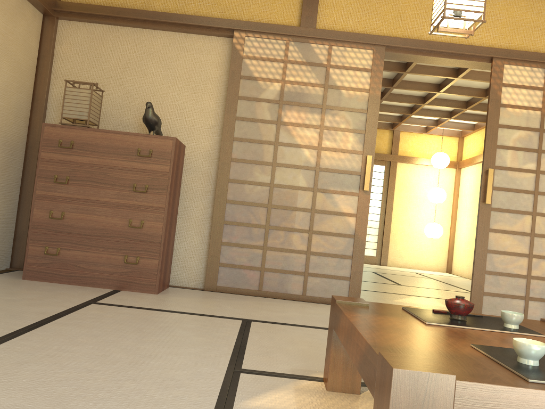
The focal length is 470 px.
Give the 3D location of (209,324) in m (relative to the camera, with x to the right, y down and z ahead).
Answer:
(-0.36, 0.69, 2.73)

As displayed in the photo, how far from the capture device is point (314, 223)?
13.2ft

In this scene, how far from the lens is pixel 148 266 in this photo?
11.6 feet

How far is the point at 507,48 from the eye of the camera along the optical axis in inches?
165

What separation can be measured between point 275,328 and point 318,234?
4.48 ft

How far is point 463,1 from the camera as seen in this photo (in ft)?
8.29

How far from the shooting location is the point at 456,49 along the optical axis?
4.13 metres

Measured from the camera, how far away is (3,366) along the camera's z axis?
1708mm

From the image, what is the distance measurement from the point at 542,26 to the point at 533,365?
4.06m

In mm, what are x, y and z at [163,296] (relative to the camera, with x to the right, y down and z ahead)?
(-801, 676, 3456)

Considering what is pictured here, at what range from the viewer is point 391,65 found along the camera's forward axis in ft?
21.4

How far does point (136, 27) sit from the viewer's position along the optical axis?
4196 millimetres

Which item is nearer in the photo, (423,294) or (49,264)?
(49,264)

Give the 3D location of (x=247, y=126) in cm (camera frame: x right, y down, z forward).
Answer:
(-21, -67, 407)

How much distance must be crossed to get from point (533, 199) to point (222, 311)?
282 centimetres

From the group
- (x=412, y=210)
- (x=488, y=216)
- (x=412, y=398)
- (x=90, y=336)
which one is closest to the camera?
(x=412, y=398)

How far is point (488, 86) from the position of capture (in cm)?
709

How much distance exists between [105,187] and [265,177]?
4.26 ft

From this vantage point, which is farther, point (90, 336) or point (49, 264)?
point (49, 264)

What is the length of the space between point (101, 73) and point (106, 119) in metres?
0.41

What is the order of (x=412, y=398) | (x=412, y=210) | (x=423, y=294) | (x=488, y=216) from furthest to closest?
(x=412, y=210) > (x=423, y=294) > (x=488, y=216) > (x=412, y=398)

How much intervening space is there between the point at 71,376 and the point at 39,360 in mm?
221

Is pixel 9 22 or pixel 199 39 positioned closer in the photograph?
pixel 9 22
